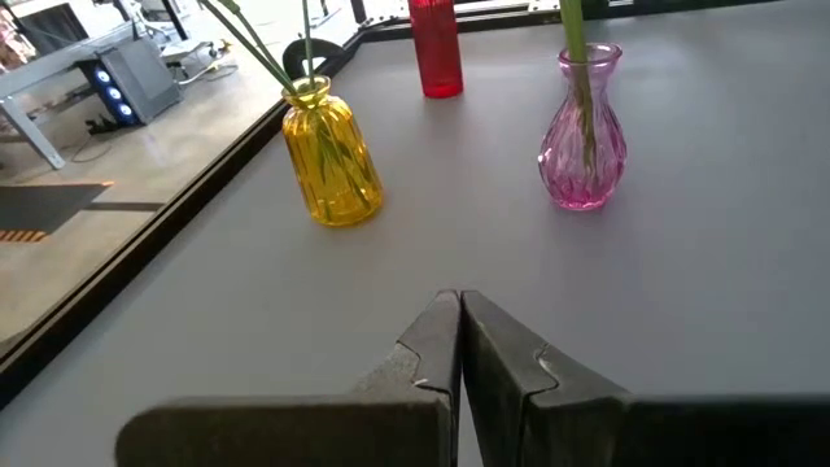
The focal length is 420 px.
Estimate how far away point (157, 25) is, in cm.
381.8
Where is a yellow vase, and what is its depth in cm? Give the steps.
Pixel: (339, 180)
Edges: (303, 79), (353, 224)
Apparent size = sqrt((353 - 303)^2 + (224 - 79)^2) = 153 px
Actual size: about 11.6 cm
Distance = focal length * actual size / apparent size = 420 * 11.6 / 153 = 31.8 cm
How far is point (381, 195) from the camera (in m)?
0.365
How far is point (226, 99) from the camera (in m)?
3.100
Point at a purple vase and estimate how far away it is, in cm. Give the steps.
Pixel: (584, 144)
Edges: (550, 127), (620, 127)
Apparent size = 620 - 550 = 70 px
Actual size: about 4.5 cm
Distance = focal length * actual size / apparent size = 420 * 4.5 / 70 = 27.0 cm
